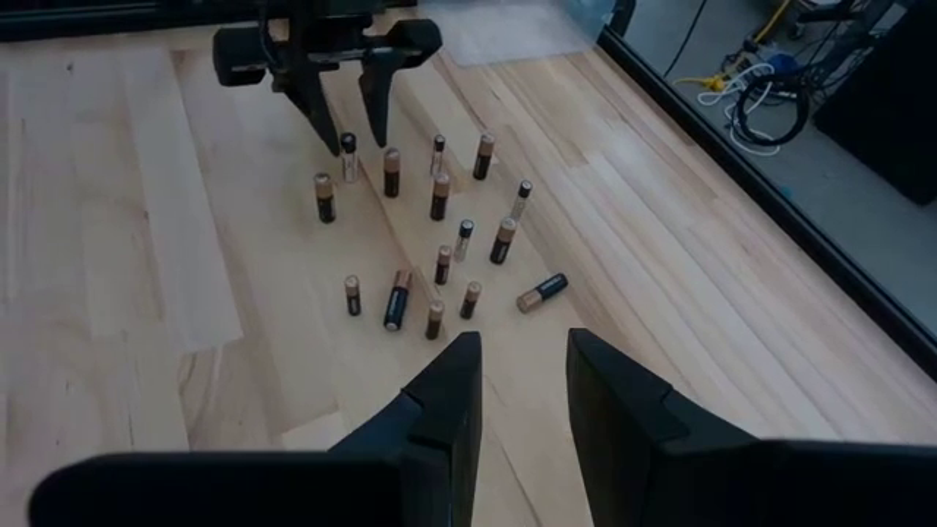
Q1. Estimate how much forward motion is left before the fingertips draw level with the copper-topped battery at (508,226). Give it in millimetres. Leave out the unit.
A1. 274

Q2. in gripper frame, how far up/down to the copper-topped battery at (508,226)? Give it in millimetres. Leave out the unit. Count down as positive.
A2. 48

